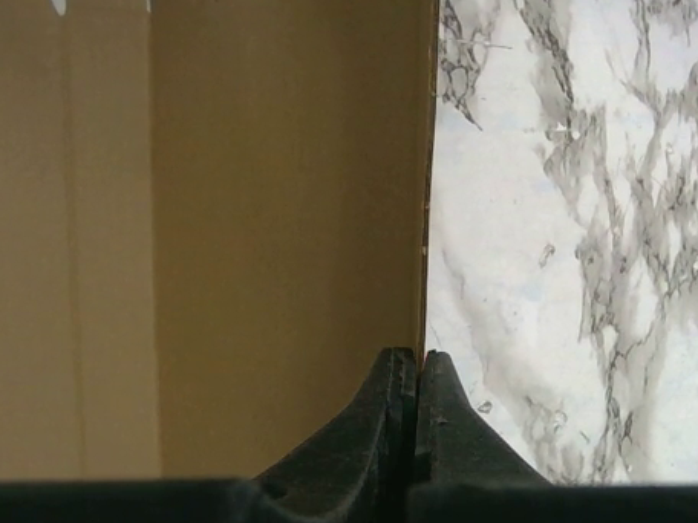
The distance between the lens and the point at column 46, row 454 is 255 millimetres.
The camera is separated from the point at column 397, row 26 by 149 millimetres.
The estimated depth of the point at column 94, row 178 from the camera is 252 millimetres.
